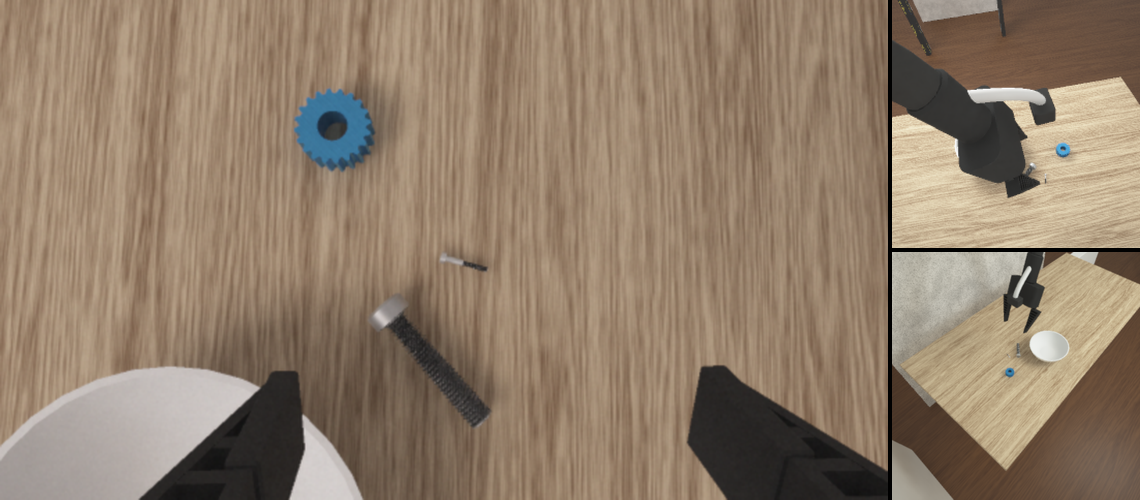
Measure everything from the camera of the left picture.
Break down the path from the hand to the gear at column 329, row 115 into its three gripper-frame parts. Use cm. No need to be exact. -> 6 to the left, 5 up, 15 forward
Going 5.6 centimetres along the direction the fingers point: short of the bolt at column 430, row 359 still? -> yes
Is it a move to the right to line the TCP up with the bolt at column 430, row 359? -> no
